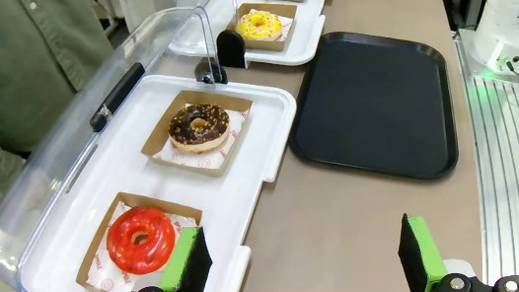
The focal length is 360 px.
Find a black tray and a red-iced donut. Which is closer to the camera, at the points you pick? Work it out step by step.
Black tray: pixel (376, 111), depth ≈ 57.7 cm
Red-iced donut: pixel (141, 237), depth ≈ 41.1 cm
Comparison: 41.1 < 57.7
Answer: red-iced donut
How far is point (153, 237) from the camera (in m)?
0.40
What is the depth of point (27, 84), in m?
0.44
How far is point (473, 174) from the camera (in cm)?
48.4
